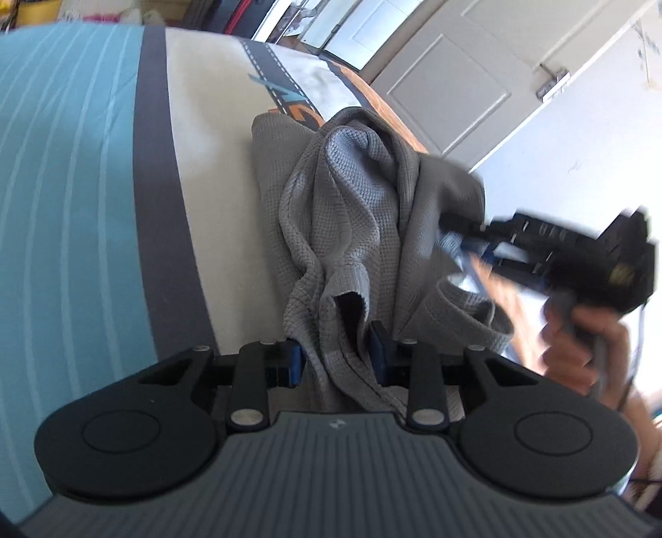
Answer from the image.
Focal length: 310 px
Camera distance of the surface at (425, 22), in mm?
Roughly 1388 mm.
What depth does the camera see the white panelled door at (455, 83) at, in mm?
The camera is 1372 mm from the white panelled door at (455, 83).
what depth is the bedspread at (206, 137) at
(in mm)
About 232 mm from the camera.
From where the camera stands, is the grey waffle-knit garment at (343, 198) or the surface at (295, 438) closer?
Should be the surface at (295, 438).
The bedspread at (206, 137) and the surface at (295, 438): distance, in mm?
It comes to 253 mm.
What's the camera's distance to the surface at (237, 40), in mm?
Somewhere near 386 mm.
